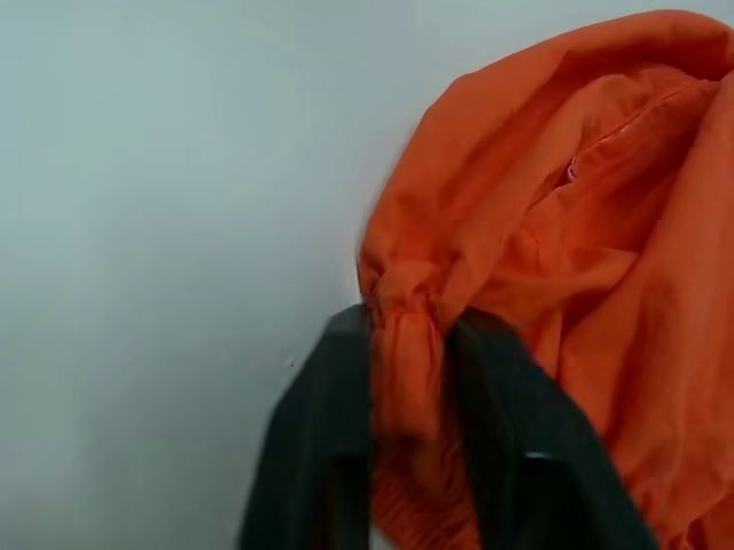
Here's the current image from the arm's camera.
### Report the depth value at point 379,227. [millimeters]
The depth is 96 mm.

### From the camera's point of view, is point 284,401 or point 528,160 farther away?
Looks like point 528,160.

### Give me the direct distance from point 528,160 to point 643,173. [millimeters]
About 33 mm, straight-line.

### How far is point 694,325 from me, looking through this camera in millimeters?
Maybe 91 mm.

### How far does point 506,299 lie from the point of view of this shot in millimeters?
The camera is 96 mm from point 506,299.

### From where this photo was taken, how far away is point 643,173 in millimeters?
112 mm from the camera.

